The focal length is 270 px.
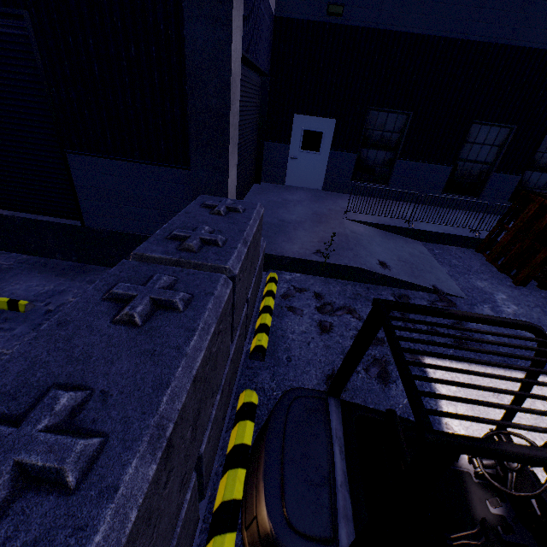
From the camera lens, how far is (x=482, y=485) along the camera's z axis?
2232 mm

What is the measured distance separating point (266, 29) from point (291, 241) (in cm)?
597

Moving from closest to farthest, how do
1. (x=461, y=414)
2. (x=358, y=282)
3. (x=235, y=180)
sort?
(x=461, y=414)
(x=235, y=180)
(x=358, y=282)

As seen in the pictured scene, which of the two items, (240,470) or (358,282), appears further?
(358,282)

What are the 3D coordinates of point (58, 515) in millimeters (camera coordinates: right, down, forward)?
(-716, 808, 912)

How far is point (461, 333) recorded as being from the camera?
492 cm

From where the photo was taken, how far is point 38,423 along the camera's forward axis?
1.09 meters

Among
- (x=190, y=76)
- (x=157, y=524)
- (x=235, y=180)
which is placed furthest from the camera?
(x=235, y=180)

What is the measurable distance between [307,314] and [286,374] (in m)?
1.39

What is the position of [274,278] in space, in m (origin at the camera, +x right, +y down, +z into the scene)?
(0.03, 0.09, 5.52)

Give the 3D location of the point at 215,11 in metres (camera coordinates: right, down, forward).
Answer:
(-0.80, -3.63, 3.79)

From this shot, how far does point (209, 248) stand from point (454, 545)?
8.81 ft

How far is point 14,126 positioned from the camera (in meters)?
5.25

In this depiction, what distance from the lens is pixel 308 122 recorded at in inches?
388

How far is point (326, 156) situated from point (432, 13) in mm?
4776

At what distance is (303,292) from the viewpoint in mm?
5453

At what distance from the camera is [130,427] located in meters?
1.17

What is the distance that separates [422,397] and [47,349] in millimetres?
4107

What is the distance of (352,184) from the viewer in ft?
35.1

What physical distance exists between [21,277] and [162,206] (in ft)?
12.8

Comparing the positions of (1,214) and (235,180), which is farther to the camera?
(1,214)

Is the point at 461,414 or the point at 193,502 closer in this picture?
the point at 461,414

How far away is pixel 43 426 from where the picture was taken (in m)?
1.09
